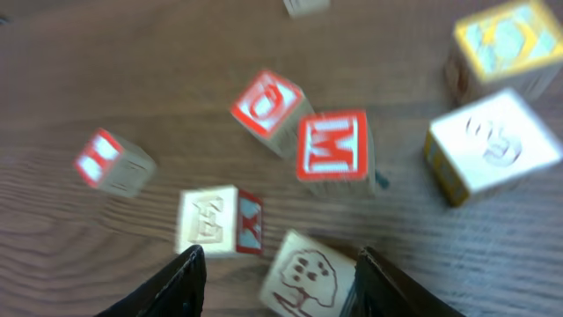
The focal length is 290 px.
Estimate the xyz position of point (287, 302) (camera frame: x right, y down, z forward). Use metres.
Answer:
(0.003, 0.054, 0.106)

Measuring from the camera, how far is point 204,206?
0.440 feet

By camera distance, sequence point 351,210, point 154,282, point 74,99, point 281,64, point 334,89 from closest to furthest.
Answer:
1. point 154,282
2. point 351,210
3. point 334,89
4. point 281,64
5. point 74,99

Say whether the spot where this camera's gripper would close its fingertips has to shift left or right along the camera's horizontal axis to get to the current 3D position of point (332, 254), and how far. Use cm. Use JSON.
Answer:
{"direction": "right", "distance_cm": 2.0}

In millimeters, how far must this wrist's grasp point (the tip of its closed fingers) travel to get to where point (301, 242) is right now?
19

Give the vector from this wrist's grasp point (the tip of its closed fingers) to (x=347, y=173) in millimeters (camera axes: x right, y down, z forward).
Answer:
(27, -29, 19)

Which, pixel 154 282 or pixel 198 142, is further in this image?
pixel 198 142

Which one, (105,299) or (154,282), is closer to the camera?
(154,282)

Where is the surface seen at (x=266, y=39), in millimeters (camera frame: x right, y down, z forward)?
(-8, -84, 203)

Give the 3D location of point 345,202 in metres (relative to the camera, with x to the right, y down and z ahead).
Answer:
(0.033, 0.022, 0.141)

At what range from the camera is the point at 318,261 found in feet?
0.348

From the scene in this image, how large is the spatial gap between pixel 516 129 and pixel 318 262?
8.4 cm

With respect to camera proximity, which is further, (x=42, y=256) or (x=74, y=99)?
(x=74, y=99)

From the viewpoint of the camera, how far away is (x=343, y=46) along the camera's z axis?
0.176 metres

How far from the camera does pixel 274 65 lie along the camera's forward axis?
0.626ft

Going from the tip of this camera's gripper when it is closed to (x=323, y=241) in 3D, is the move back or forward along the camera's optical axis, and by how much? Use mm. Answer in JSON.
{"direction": "forward", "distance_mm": 43}

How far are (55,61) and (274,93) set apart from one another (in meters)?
0.307

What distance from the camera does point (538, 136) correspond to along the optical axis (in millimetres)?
95

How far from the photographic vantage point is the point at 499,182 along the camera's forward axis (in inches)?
3.76

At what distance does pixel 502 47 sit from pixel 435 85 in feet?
0.119

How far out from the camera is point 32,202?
0.235 metres

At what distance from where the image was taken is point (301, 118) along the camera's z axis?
143 millimetres

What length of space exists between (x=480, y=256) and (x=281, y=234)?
0.284 ft

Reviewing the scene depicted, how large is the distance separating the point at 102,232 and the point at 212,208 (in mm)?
113

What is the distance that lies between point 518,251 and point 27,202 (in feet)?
1.083

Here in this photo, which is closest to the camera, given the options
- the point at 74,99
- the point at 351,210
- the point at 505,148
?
the point at 505,148

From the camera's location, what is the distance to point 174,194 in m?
0.183
